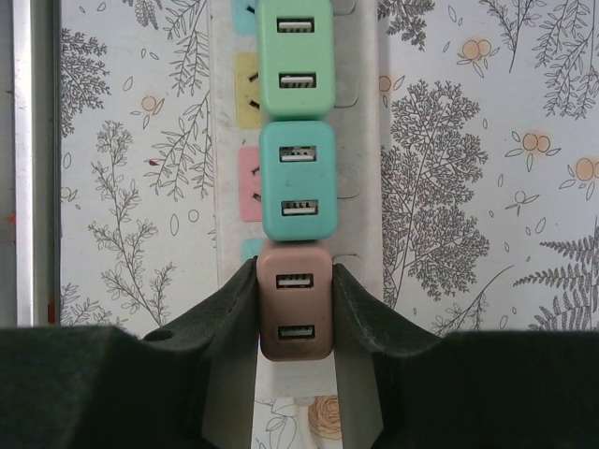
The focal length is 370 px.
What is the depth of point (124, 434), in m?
0.037
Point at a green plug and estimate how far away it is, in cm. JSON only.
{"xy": [295, 56], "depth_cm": 12.1}
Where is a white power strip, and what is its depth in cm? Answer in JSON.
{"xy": [360, 123], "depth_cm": 16.9}
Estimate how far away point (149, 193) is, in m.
0.194
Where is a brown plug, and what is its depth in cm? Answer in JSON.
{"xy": [296, 323], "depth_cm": 12.5}
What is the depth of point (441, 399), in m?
0.038
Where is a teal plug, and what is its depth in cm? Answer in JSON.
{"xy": [296, 182], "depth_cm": 12.3}
